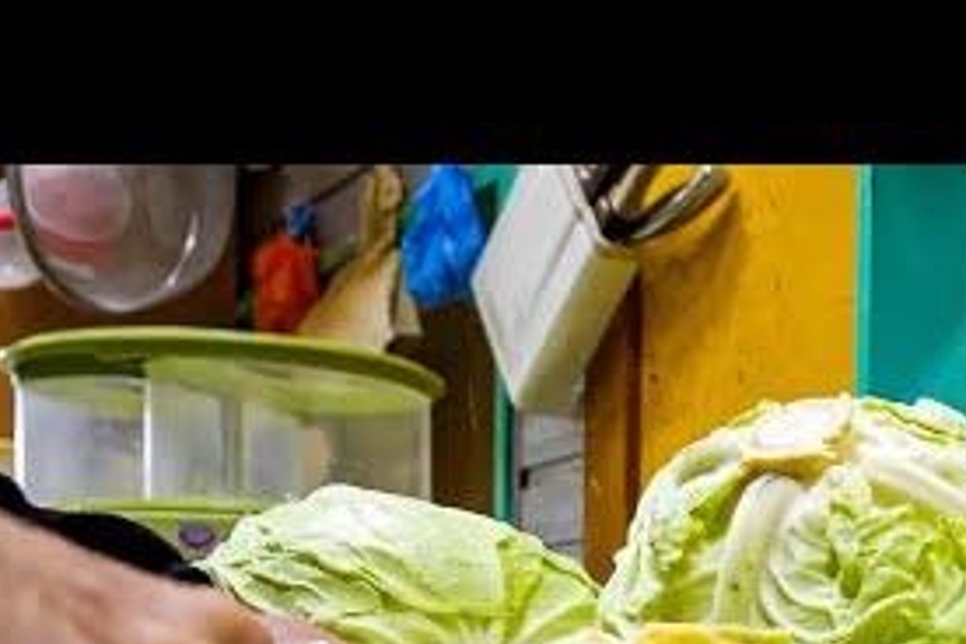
<question>How long would a straight line from the plastic container located at (211, 421) to the container lid located at (201, 344) be?</question>
<answer>0.3 feet</answer>
<question>what is distance of the container lid located at (201, 344) to the camera</question>
<answer>5.3 feet</answer>
<question>Give an estimate of the overall length of the container lid located at (201, 344).</question>
<answer>0.7 feet</answer>
